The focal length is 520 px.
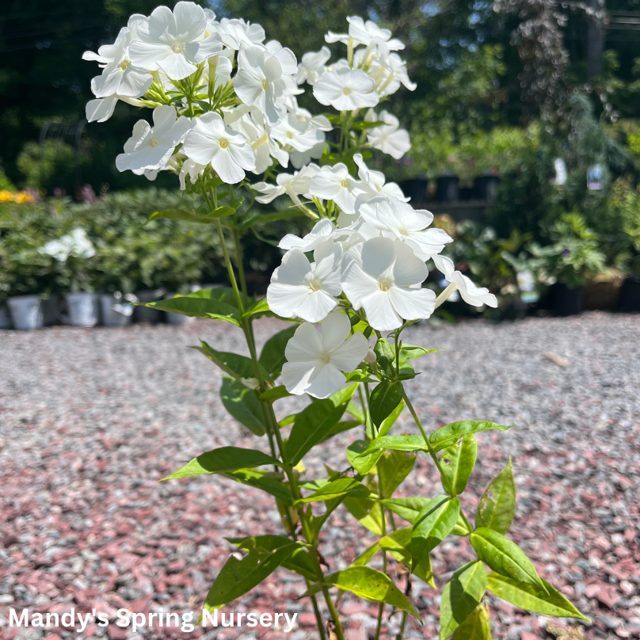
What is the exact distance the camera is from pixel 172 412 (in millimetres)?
3146

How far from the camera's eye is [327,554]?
1883mm

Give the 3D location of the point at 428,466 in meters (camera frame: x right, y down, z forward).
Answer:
(0.50, 0.69, 2.44)

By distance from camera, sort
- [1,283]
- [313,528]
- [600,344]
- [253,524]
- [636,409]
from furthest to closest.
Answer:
[1,283] → [600,344] → [636,409] → [253,524] → [313,528]

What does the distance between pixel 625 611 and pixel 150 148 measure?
69.3 inches

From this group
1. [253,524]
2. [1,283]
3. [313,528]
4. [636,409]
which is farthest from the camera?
[1,283]

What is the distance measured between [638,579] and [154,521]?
170 centimetres

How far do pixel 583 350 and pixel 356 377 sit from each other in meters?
3.71

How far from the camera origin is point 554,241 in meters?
5.53

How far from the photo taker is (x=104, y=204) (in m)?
6.56

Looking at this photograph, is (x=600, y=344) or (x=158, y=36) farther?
(x=600, y=344)

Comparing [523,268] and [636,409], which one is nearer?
[636,409]

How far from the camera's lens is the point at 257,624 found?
1548 millimetres

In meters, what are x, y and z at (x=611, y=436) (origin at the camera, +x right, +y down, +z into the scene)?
(1.43, 0.57, 2.56)

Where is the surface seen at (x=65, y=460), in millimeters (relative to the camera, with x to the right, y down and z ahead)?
(-1228, 678, 2520)

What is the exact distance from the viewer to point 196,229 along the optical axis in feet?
19.7

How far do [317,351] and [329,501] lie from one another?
406 millimetres

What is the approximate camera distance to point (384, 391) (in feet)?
2.48

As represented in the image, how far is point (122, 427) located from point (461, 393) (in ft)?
6.72

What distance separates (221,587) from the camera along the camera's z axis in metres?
0.99

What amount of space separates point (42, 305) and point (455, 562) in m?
4.74

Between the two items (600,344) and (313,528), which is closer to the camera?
(313,528)

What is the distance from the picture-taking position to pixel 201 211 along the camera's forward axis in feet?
3.17
